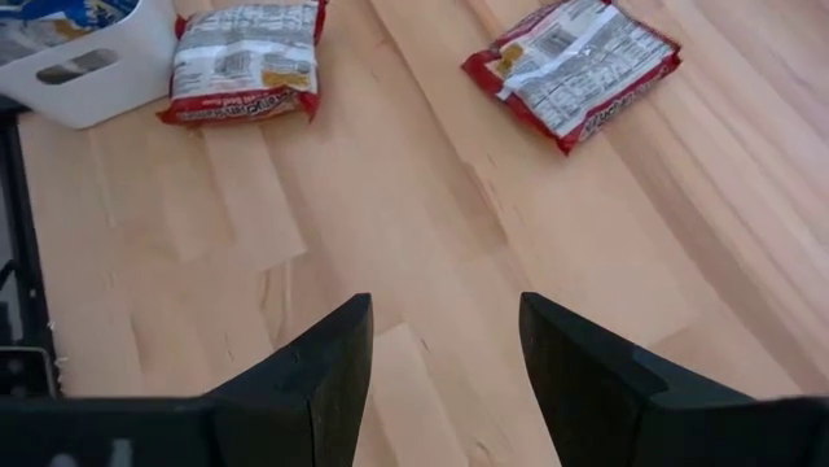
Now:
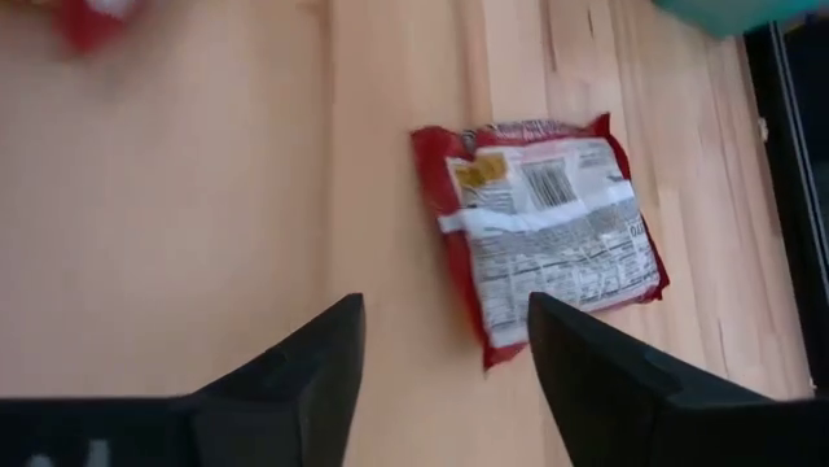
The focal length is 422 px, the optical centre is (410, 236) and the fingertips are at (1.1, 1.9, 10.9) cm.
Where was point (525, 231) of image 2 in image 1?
[549, 73]
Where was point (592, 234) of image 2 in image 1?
[596, 49]
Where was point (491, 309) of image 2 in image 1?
[548, 119]
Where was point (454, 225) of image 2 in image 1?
[505, 92]
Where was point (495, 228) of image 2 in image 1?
[527, 79]
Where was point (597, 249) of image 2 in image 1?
[603, 55]
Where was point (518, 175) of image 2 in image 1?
[532, 48]
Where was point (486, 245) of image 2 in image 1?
[525, 89]
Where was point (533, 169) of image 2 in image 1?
[540, 39]
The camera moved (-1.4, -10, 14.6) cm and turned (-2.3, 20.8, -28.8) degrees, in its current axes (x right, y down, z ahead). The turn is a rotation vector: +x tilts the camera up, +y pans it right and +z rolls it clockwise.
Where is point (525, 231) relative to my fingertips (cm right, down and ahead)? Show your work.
In image 1: (549, 73)
Lens distortion: small
With the camera's turn undone = (549, 73) rotated by (2.3, -20.8, 28.8) degrees = (458, 113)
Parallax in y = 113 − 231 = -118 px
Pixels from centre = 113 − 236 = -123 px
Depth = (focal length × move down − pixels from centre × move ahead) ÷ parallax = (422 × (-10) − (-123) × 14.6) ÷ (-118) = (-4220 − (-1795.8)) ÷ (-118) = -2424.2 ÷ (-118) = 20.5 cm
Right of the camera = (x − centre x) × depth ÷ focal length = (525 − 410) × 20.5 ÷ 422 = 5.6 cm
Down from the camera = (y − centre y) × depth ÷ focal length = (231 − 236) × 20.5 ÷ 422 = -0.2 cm
Offset = (right, down, depth) − fingertips = (5.6, -0.2, 20.5) − (1.1, 1.9, 10.9) = (4.5, -2.1, 9.6) cm
Is that point where the fingertips would close? no
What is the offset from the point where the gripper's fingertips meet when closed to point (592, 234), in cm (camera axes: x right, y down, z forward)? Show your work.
In image 1: (596, 49)
Lens distortion: small
With the camera's turn undone = (596, 49) rotated by (2.3, -20.8, 28.8) degrees = (501, 118)
Parallax in y = 118 − 234 = -116 px
Pixels from centre = 118 − 236 = -118 px
Depth = (focal length × move down − pixels from centre × move ahead) ÷ parallax = (422 × (-10) − (-118) × 14.6) ÷ (-116) = (-4220 − (-1722.8)) ÷ (-116) = -2497.2 ÷ (-116) = 21.5 cm
Right of the camera = (x − centre x) × depth ÷ focal length = (592 − 410) × 21.5 ÷ 422 = 9.3 cm
Down from the camera = (y − centre y) × depth ÷ focal length = (234 − 236) × 21.5 ÷ 422 = -0.1 cm
Offset = (right, down, depth) − fingertips = (9.3, -0.1, 21.5) − (1.1, 1.9, 10.9) = (8.2, -2.0, 10.6) cm
Is that point where the fingertips would close? no
